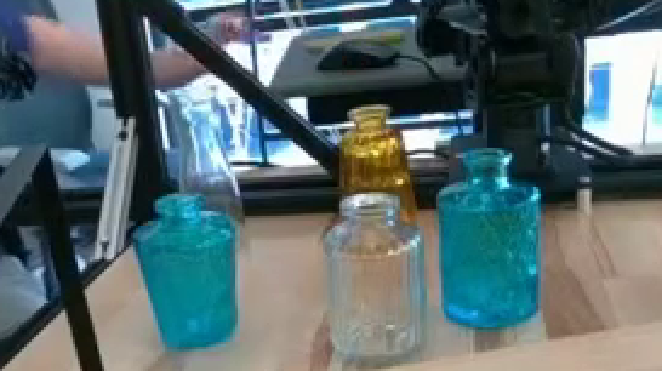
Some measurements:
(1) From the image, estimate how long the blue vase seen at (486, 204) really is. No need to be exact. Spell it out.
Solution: eleven centimetres
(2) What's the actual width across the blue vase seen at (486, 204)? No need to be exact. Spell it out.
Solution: six centimetres
